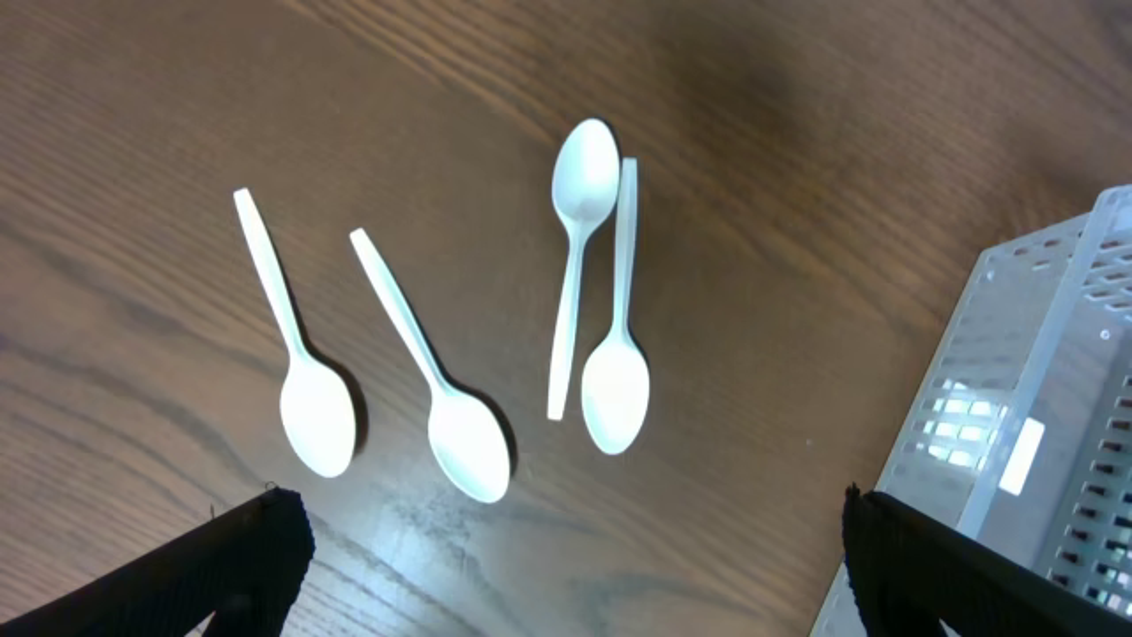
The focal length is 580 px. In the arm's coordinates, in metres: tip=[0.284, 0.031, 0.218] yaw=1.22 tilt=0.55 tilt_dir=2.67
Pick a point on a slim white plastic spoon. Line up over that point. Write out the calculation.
Slim white plastic spoon: at (614, 374)
Spot straight below the gripper: (536, 417)
Error right in the picture ≈ 0.042 m
Error up in the picture ≈ 0.024 m
Picture right, in the arm's axes = (cos(yaw), sin(yaw)) = (cos(1.22), sin(1.22)) = (0.344, 0.939)
Picture up, in the arm's axes = (-sin(yaw), cos(yaw)) = (-0.939, 0.344)
Move = error right · picture right + error up · picture up = 0.042 · (0.344, 0.939) + 0.024 · (-0.939, 0.344) = (-0.008, 0.048) m
Target = tip + move = (0.284, 0.031) + (-0.008, 0.048) = (0.276, 0.079) m
Distance to move = √((-0.008)² + 0.048²) = 0.049 m
Lined up to begin with (within 0.02 m)? 0.049 ≥ 0.02, so no
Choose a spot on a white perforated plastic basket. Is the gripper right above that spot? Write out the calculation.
White perforated plastic basket: at (996, 450)
Spot straight below the gripper: (536, 417)
Error right in the picture ≈ 0.199 m
Error up in the picture ≈ -0.008 m
Picture right, in the arm's axes = (cos(yaw), sin(yaw)) = (cos(1.22), sin(1.22)) = (0.344, 0.939)
Picture up, in the arm's axes = (-sin(yaw), cos(yaw)) = (-0.939, 0.344)
Move = error right · picture right + error up · picture up = 0.199 · (0.344, 0.939) + (-0.008) · (-0.939, 0.344) = (0.076, 0.184) m
Target = tip + move = (0.284, 0.031) + (0.076, 0.184) = (0.360, 0.215) m
Distance to move = √(0.076² + 0.184²) = 0.199 m
Lined up (within 0.02 m)? 0.199 ≥ 0.02, so no
